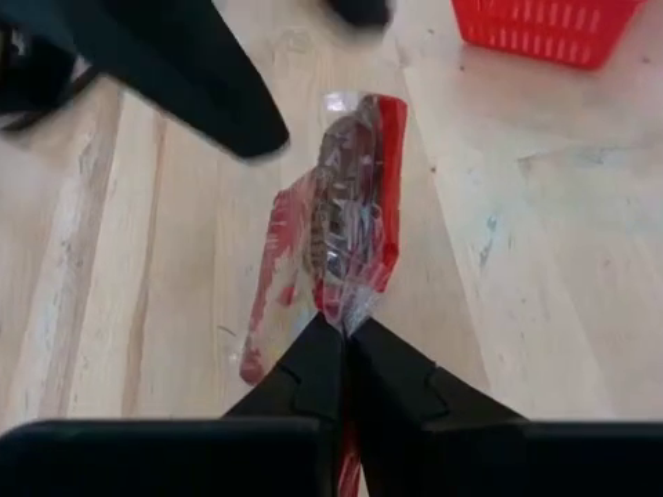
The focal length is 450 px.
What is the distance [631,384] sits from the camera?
19.7cm

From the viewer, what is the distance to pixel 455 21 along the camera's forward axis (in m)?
0.328

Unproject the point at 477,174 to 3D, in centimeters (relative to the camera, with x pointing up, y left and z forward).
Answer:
(4.3, -8.3, 26.4)

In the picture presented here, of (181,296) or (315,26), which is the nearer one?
(181,296)

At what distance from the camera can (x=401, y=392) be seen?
0.066m

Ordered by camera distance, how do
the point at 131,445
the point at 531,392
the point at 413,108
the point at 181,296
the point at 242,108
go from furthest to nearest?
the point at 413,108, the point at 181,296, the point at 531,392, the point at 242,108, the point at 131,445

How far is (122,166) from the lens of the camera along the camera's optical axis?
344 mm

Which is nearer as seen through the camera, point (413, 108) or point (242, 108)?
point (242, 108)

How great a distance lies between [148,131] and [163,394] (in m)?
0.217

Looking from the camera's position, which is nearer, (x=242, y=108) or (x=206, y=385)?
(x=242, y=108)

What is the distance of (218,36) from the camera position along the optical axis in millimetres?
85

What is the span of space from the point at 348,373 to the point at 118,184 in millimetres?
308

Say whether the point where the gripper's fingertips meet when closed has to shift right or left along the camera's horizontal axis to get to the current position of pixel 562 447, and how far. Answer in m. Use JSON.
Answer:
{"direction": "right", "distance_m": 0.016}

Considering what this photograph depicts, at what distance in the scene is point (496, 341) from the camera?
0.715 ft

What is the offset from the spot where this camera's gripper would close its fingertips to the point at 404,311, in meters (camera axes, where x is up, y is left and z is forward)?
(-0.014, -0.035, 0.125)

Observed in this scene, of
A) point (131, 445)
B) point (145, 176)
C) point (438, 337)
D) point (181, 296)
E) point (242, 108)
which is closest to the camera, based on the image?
point (131, 445)

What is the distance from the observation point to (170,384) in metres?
0.246

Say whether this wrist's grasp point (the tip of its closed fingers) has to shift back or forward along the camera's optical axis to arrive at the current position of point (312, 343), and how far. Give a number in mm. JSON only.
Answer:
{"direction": "back", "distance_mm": 25}

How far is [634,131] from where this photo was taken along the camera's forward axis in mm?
254

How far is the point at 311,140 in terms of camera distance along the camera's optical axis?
307 millimetres

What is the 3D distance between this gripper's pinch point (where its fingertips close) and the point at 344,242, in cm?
2.0

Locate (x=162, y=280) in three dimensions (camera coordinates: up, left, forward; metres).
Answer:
(-0.021, 0.110, 0.281)

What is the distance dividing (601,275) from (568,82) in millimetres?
128

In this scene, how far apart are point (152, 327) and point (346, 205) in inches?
7.83

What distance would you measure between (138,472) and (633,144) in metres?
0.289

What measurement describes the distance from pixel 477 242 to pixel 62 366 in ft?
0.853

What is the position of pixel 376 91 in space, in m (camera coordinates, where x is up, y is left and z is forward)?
(0.109, -0.030, 0.314)
